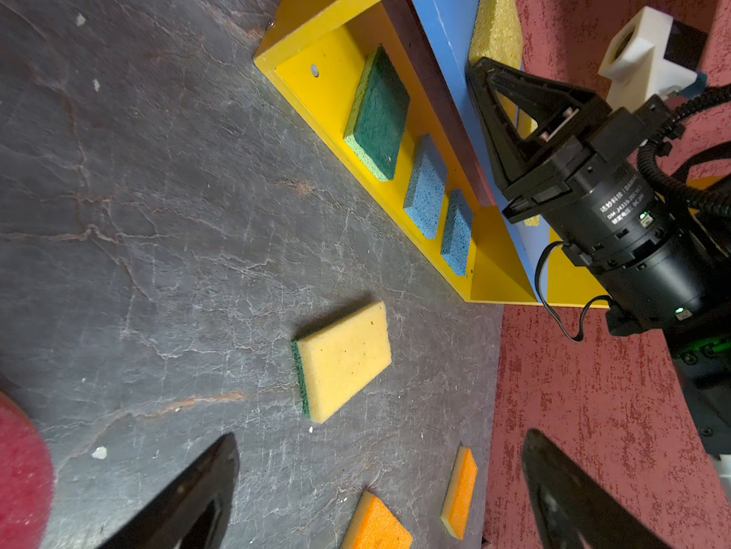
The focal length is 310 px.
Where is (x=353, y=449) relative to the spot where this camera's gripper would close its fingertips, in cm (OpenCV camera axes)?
(-1.6, 12.6, 24.1)

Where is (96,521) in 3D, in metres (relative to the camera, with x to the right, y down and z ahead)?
(-0.141, 0.121, 0.170)

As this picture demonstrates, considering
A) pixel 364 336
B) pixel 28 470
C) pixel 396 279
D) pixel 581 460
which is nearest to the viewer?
pixel 28 470

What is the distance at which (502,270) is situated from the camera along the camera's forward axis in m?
0.58

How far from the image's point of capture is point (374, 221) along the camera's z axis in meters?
0.37

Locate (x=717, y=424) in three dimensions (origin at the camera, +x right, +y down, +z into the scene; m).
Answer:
(0.212, 0.084, 0.175)

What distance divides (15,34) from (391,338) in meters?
0.36

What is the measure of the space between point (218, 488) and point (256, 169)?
21.2 centimetres

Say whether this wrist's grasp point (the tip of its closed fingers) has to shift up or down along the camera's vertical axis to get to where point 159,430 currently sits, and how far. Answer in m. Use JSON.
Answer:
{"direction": "down", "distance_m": 0.037}

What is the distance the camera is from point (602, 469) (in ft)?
2.12

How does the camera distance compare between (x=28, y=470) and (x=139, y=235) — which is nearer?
(x=28, y=470)

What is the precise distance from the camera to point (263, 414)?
24.8 cm

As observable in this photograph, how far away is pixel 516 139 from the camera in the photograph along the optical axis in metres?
0.19

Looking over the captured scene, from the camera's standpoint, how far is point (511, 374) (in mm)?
820

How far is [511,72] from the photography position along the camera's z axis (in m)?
0.20

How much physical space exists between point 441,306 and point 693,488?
60.3 centimetres

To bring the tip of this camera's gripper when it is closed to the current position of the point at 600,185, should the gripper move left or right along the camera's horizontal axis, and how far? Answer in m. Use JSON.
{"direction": "right", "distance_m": 0.137}

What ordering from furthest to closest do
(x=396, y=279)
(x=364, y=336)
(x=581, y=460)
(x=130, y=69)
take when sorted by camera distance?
1. (x=581, y=460)
2. (x=396, y=279)
3. (x=364, y=336)
4. (x=130, y=69)

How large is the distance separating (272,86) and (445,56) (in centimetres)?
14.3

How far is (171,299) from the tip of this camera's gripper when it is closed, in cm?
16.6

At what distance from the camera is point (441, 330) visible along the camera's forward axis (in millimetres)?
516

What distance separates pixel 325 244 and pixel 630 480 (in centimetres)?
79.1

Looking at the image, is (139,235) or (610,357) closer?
(139,235)

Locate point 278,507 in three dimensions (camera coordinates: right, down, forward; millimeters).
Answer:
(-71, 179, 259)

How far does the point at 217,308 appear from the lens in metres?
0.22

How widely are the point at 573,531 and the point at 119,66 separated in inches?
10.76

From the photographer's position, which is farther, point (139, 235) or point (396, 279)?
point (396, 279)
